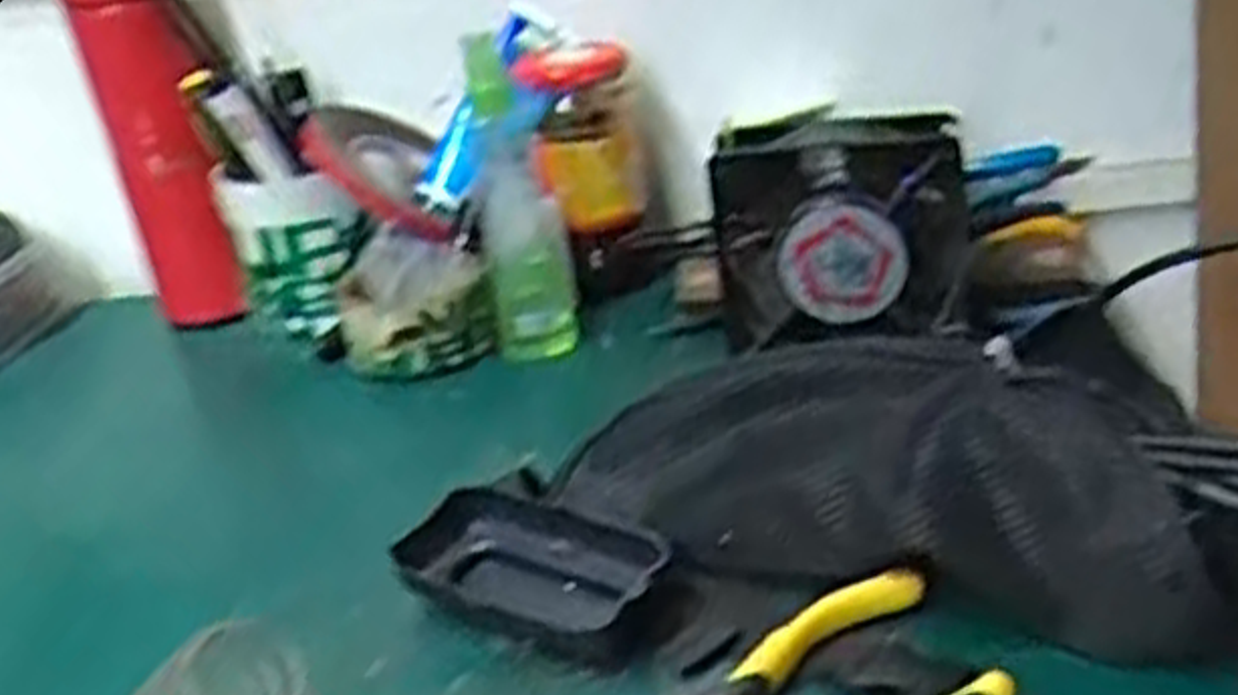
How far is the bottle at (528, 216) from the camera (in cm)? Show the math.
Edges: (486, 30), (546, 359)
Real size ≈ 17.5 cm
Size in pixels = √((546 − 486)² + (359 − 30)²) = 334 px
Focal length ≈ 1350 px
Distance = focal length × real size / size in pixels = 1350 × 17.5 / 334 = 70.7 cm
